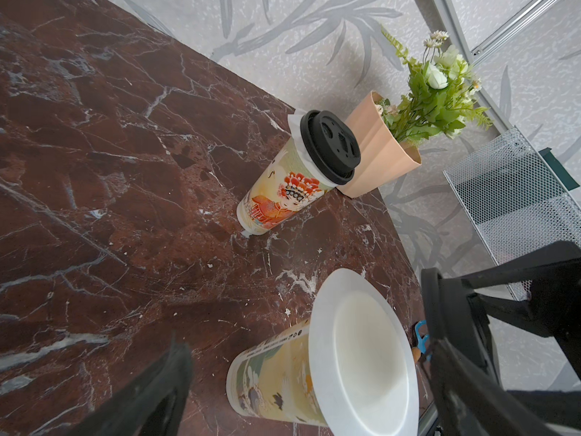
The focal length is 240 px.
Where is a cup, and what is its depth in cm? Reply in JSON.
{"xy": [318, 158], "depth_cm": 25.8}
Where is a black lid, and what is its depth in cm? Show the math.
Location: (328, 137)
Edges: (306, 114), (353, 173)
Span in the image = √((353 - 306)² + (173 - 114)²) = 75 px
Real span ≈ 8.2 cm
Distance = focal length × real span / span in the image = 240 × 8.2 / 75 = 26.2 cm
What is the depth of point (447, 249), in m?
0.747
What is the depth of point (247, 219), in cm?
35.7
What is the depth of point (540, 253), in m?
0.162
